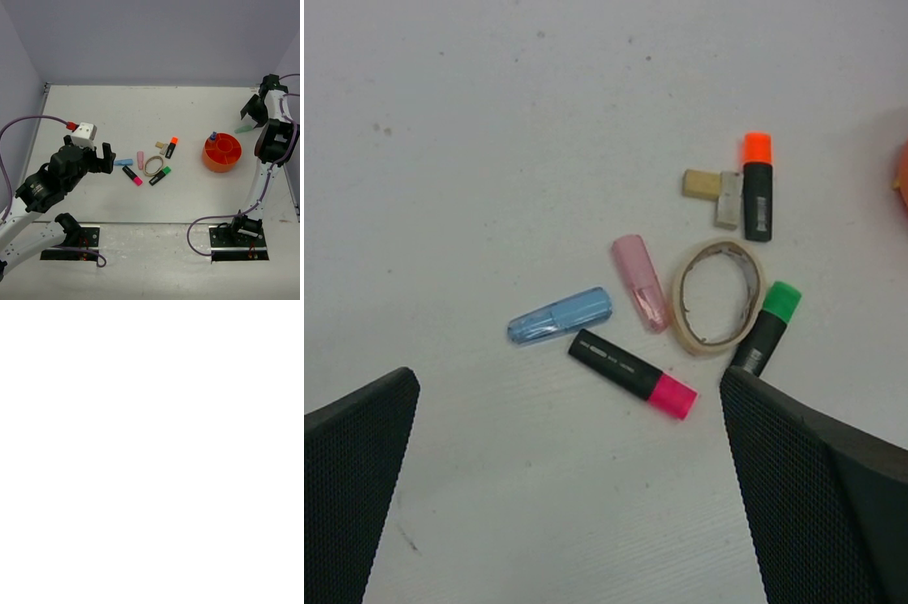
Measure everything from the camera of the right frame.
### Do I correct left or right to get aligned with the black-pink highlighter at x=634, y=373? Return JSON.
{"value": "right"}

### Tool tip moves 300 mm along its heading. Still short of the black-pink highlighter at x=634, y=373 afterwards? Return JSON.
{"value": false}

